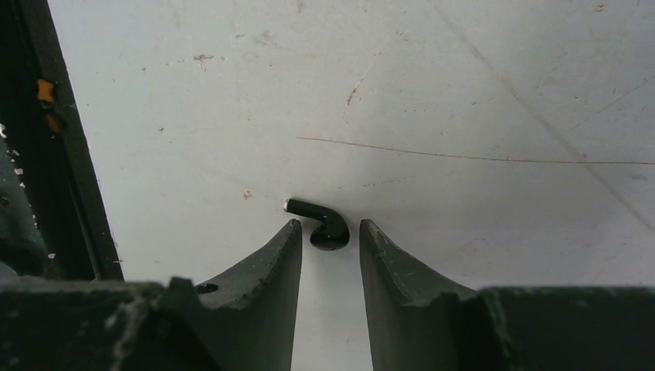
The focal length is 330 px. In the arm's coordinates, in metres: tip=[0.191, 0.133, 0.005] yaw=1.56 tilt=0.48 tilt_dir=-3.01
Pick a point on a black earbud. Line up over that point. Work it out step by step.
Black earbud: at (330, 236)
Spot straight below the gripper: (328, 225)
Offset right in the image ~ 0.001 m
Offset up in the image ~ -0.004 m
Image right, in the arm's axes = (cos(yaw), sin(yaw)) = (cos(1.56), sin(1.56)) = (0.011, 1.000)
Image up, in the arm's axes = (-sin(yaw), cos(yaw)) = (-1.000, 0.011)
Move = offset right * image right + offset up * image up = 0.001 * (0.011, 1.000) + (-0.004) * (-1.000, 0.011) = (0.004, 0.001) m
New position = tip + move = (0.191, 0.133) + (0.004, 0.001) = (0.195, 0.134) m
Length of the move = sqrt(0.004**2 + 0.001**2) = 0.004 m
Lined up already (within 0.02 m)? 0.004 < 0.02, so yes
